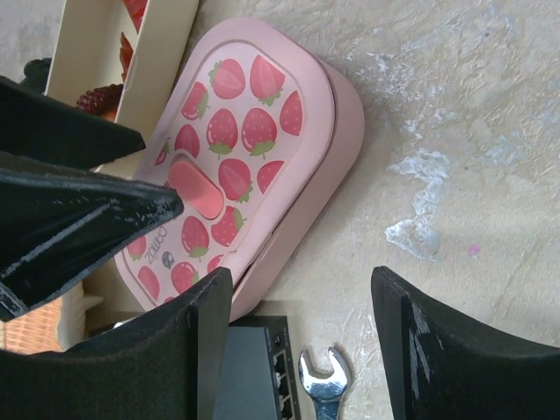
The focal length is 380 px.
Is the wrench to the gripper's left or to its right?
Answer:
Right
Is the arm lined up on the strawberry-print box at (254,147), give or take 10 millimeters? Reply YES or NO.
Answer:
NO
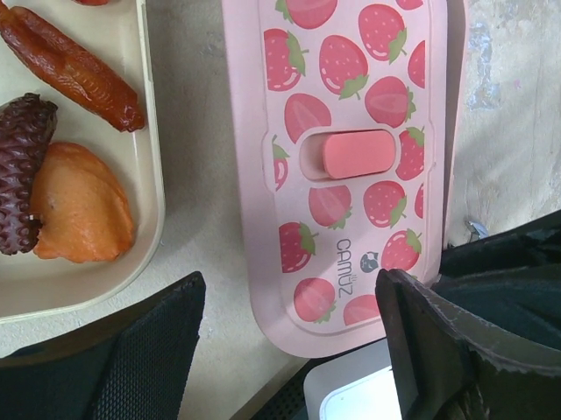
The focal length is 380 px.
Is the tray at (2,289) to the gripper's left or to its right?
Answer:
Left
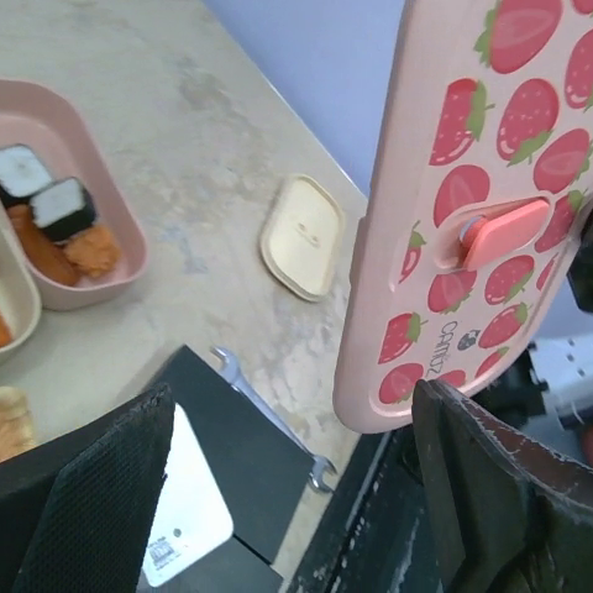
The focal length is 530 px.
Is the pink strawberry-printed lid to the gripper's left or to its right?
Answer:
Right
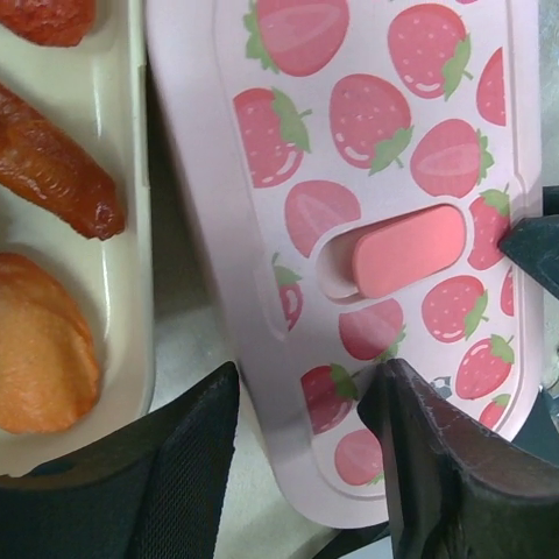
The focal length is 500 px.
Is the tray at (78,82) to the gripper's left or to its right?
Answer:
Left
